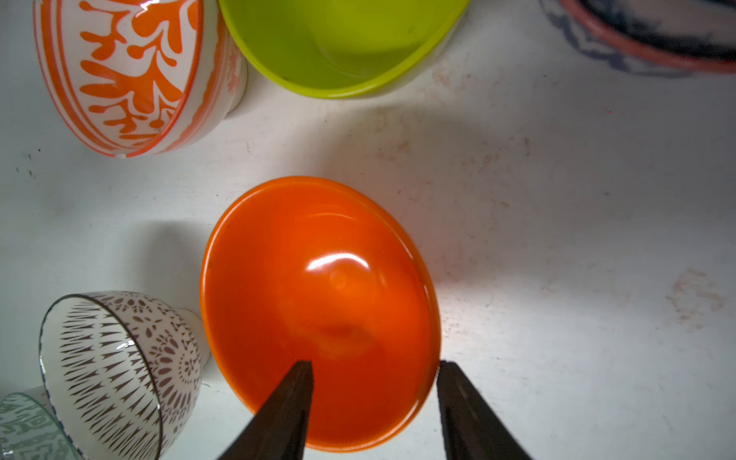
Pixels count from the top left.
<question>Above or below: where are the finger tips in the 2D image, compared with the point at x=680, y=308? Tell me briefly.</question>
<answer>In the 2D image, the finger tips are below the point at x=680, y=308.</answer>
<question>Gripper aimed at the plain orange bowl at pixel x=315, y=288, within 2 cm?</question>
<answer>no</answer>
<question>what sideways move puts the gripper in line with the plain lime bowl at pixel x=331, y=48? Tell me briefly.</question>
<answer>2 cm to the left, roughly.</answer>
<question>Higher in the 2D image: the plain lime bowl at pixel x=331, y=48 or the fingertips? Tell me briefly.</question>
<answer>The plain lime bowl at pixel x=331, y=48 is higher in the 2D image.</answer>
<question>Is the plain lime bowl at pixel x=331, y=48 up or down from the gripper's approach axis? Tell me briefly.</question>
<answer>The gripper should go up.</answer>
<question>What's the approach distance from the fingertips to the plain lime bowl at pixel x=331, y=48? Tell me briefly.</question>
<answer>Looks like 10 cm.</answer>
